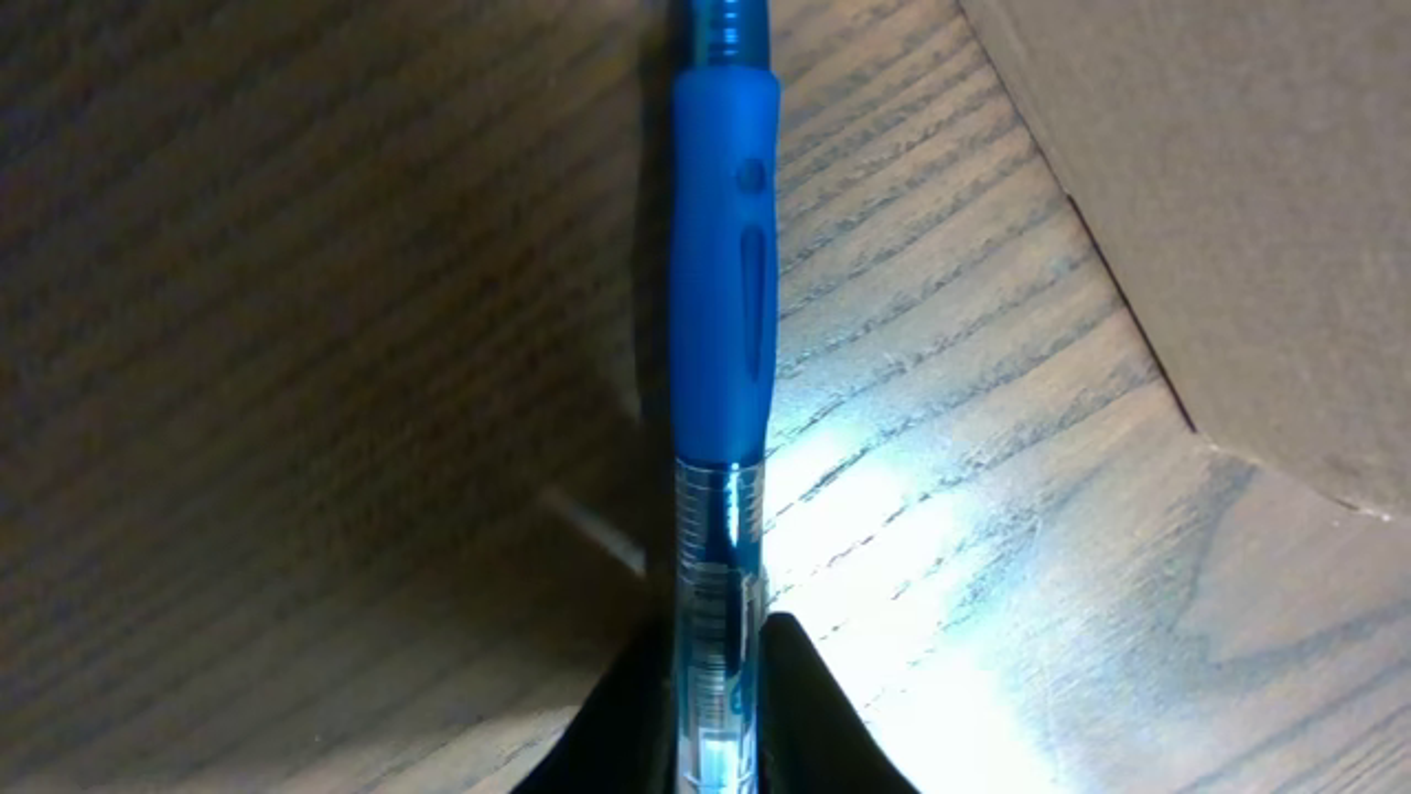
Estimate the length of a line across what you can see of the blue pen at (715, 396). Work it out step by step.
Real size ≈ 1.1 cm
Opposite edges: (672, 396), (769, 397)
Size in pixels = √((769 - 672)² + (397 - 396)²) = 97 px
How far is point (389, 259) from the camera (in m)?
0.075
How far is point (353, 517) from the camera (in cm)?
8.2
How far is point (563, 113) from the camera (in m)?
0.074
